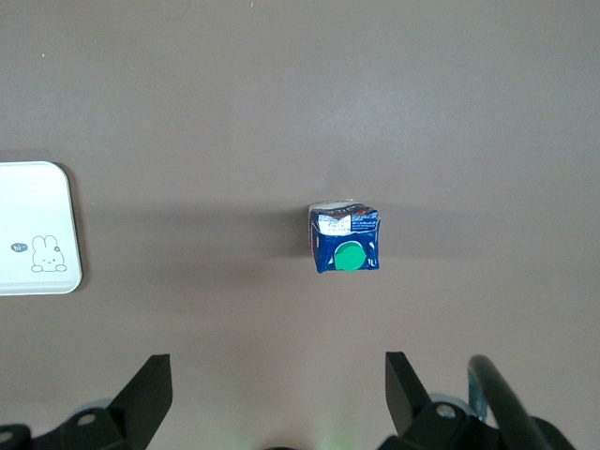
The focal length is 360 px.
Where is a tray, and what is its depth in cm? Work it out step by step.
Pixel: (33, 230)
Edges: (41, 161), (41, 294)
Apparent size = 294 - 161 = 133 px
Actual size ~ 22.6 cm
Depth = focal length * actual size / apparent size = 360 * 22.6 / 133 = 61.2 cm
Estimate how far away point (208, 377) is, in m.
0.647
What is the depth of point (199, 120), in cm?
56.3
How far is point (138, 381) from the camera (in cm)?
12.5
